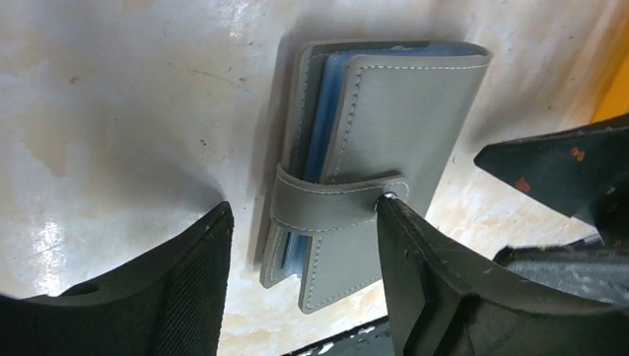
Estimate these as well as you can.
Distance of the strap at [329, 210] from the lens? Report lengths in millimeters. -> 143 millimeters
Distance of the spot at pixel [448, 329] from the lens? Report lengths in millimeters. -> 75 millimeters
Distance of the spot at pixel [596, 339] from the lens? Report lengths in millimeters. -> 42 millimeters
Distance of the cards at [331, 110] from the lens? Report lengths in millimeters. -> 134 millimeters
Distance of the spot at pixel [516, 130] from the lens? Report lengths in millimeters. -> 234 millimeters
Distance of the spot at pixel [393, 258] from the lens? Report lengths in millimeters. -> 121 millimeters
